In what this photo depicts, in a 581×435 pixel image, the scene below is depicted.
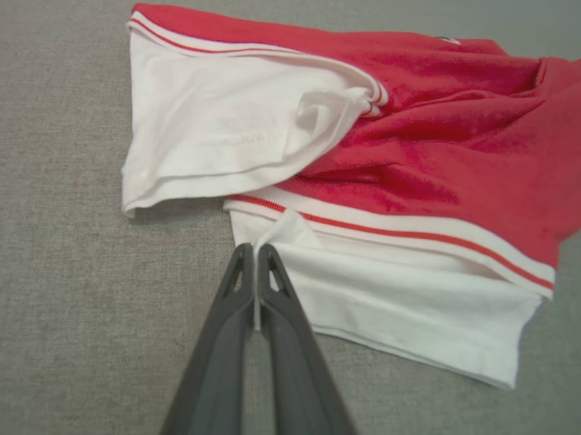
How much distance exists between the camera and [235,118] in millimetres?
131

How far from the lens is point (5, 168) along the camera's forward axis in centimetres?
12.6

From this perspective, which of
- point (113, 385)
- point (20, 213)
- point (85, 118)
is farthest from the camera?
point (85, 118)

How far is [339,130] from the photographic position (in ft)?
0.41

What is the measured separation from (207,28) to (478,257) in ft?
0.65

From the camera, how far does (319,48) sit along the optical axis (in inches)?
7.28

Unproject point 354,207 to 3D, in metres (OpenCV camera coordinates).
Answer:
(0.031, -0.005, 0.145)

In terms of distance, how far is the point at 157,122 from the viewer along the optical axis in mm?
143

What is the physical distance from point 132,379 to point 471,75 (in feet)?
0.81

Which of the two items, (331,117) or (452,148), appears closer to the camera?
(331,117)

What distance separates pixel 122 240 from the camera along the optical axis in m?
0.12

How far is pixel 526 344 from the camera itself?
13.9 cm

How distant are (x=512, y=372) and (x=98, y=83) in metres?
0.26

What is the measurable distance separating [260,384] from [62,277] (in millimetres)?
90

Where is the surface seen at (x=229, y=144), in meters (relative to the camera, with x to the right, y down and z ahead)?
(-0.026, -0.031, 0.127)

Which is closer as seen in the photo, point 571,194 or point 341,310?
point 341,310

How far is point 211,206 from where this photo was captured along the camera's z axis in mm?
138

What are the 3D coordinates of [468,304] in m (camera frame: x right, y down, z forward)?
(0.074, 0.037, 0.128)

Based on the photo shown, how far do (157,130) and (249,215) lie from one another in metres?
0.06

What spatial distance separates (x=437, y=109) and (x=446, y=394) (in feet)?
0.47

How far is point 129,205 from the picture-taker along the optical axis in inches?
4.56

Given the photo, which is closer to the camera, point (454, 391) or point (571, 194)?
point (454, 391)

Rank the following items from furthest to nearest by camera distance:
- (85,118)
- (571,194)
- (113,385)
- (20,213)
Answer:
1. (571,194)
2. (85,118)
3. (20,213)
4. (113,385)
